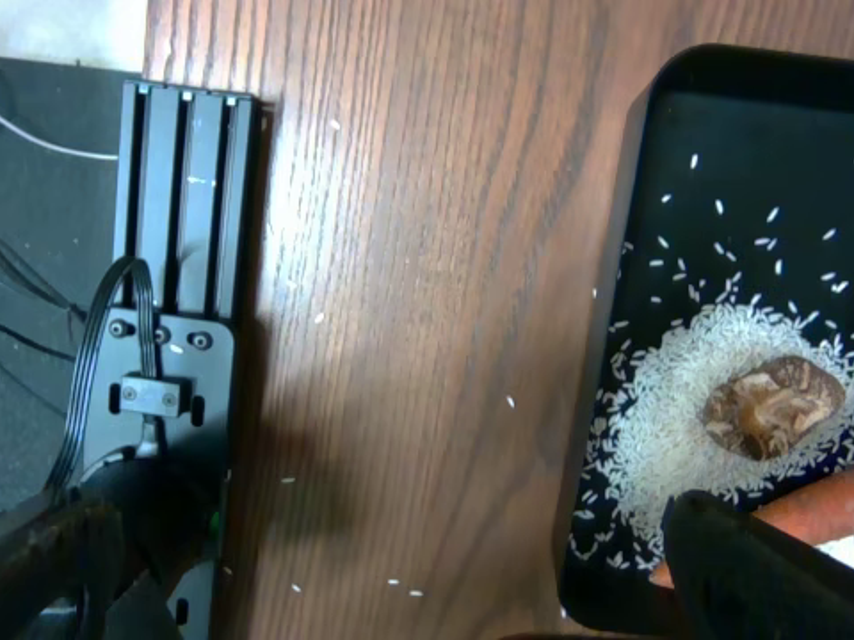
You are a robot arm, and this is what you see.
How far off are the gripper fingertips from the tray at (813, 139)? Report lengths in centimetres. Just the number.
29.0
